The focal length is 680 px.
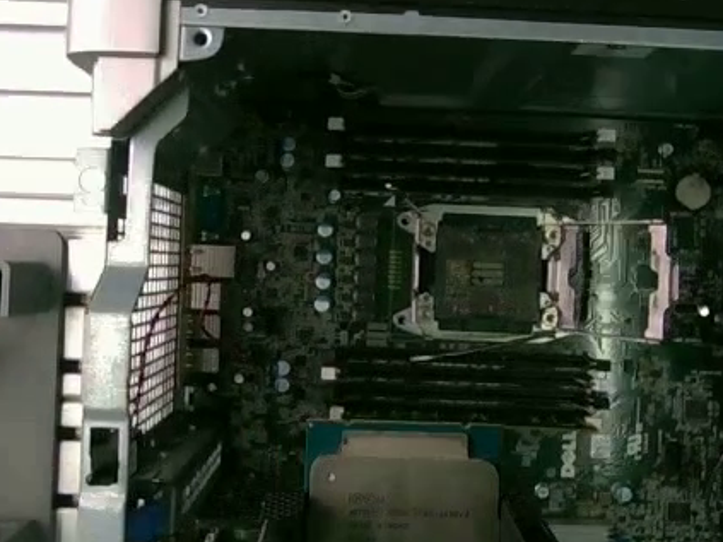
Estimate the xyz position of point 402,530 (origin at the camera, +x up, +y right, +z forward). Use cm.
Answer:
(-5.8, 0.9, 15.2)

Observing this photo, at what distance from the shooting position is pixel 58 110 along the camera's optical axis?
1.315 feet

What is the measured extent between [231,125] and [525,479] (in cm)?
25.0

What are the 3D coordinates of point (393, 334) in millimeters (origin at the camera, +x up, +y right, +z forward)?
(-35, 18, 381)

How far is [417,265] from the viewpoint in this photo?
0.38 m

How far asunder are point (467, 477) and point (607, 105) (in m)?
0.26

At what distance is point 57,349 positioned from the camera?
1.300 feet

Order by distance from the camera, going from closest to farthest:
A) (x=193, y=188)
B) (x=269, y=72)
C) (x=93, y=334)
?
(x=93, y=334) < (x=269, y=72) < (x=193, y=188)

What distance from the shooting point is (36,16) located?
400 mm

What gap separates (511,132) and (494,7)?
153 mm

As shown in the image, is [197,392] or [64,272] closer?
[197,392]

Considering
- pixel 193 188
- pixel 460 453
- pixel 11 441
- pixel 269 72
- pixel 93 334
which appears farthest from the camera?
pixel 11 441

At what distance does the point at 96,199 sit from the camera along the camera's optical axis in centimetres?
24.7

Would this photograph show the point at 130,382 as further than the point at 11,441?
No

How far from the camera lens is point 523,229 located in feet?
1.24

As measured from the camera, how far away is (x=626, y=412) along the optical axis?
384mm

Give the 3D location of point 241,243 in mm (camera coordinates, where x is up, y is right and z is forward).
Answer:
(15, -67, 379)

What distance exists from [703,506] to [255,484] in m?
0.25

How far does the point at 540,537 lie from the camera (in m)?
0.13

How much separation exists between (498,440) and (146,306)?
0.526 ft

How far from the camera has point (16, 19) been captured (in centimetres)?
40.0

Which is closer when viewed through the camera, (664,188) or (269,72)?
(269,72)

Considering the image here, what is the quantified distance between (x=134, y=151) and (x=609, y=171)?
9.69 inches
